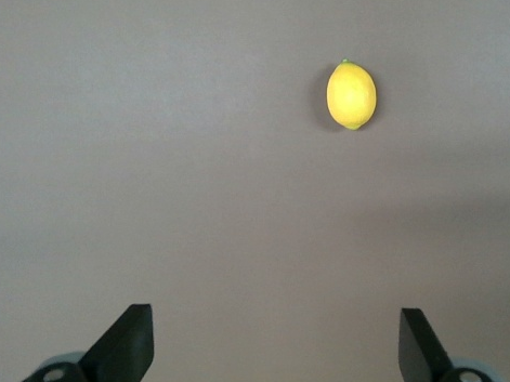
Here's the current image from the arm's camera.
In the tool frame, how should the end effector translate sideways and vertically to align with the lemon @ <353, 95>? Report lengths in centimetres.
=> Shift 7.5 cm to the right and 12.5 cm up.
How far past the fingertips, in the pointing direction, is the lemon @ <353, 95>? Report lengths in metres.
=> Roughly 0.396 m ahead of the tips.
